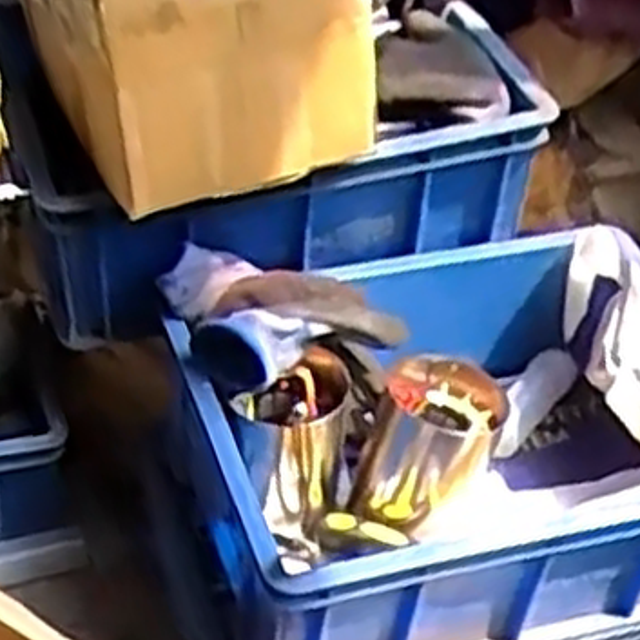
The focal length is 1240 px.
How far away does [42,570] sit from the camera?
42.14 inches

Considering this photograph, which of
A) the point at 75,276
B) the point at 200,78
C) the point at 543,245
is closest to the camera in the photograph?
the point at 200,78

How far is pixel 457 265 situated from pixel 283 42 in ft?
0.94

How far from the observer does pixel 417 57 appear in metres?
1.08

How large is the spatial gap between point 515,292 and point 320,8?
0.34 meters

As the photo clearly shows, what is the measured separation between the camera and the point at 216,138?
2.810 feet

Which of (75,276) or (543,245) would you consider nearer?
(75,276)

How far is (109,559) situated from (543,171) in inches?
22.46

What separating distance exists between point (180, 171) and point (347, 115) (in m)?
0.12

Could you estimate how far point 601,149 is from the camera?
1282 millimetres

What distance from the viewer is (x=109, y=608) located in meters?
1.07

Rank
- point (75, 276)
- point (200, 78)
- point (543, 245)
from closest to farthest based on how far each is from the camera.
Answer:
1. point (200, 78)
2. point (75, 276)
3. point (543, 245)

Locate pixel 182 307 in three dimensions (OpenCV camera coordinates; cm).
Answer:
(-10.3, -0.9, 92.8)

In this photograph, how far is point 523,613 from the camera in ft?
2.88

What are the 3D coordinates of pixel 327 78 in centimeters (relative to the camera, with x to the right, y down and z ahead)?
(0.3, -15.8, 85.4)

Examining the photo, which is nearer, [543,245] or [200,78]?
[200,78]

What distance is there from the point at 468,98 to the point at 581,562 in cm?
38.5

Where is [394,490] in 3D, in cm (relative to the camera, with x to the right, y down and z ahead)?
(5.7, 13.0, 94.2)

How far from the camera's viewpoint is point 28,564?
106.9 cm

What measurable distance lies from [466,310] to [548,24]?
11.39 inches

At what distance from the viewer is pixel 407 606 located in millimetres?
814

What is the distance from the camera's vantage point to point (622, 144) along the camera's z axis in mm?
1315
